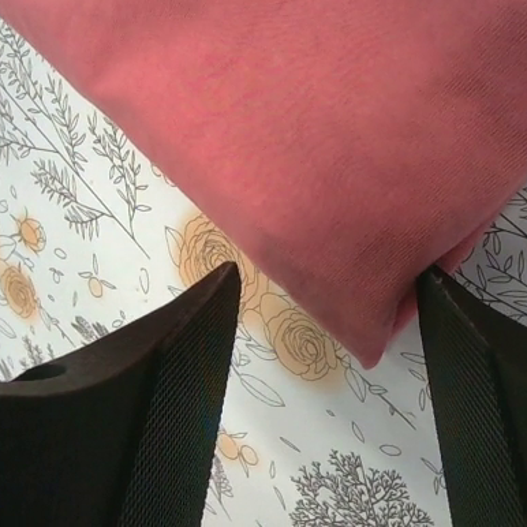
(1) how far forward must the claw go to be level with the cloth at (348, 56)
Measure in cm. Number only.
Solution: 2.8
